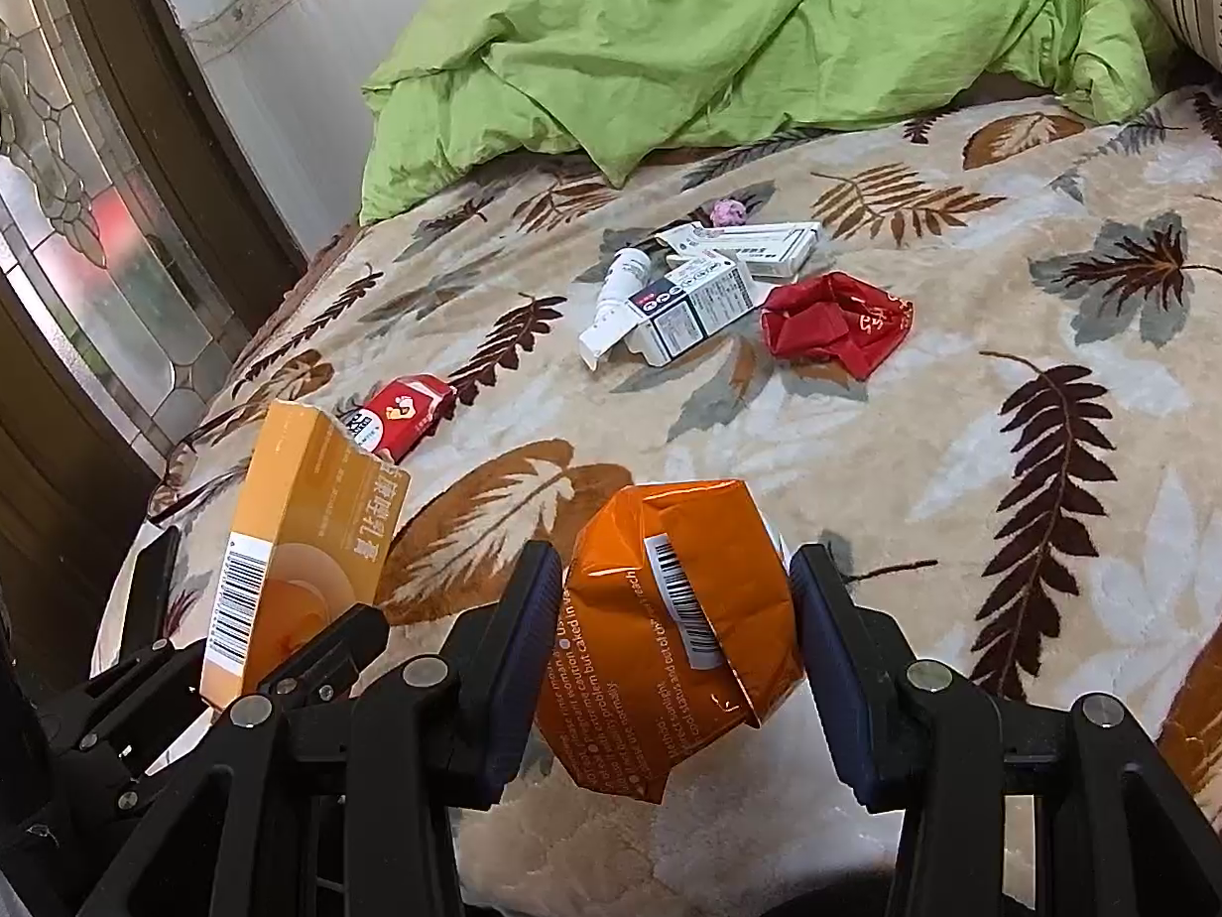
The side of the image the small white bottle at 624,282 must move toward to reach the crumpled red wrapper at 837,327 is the right.
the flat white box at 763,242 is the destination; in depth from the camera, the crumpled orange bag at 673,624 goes farther
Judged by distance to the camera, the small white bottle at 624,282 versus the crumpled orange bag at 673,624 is farther.
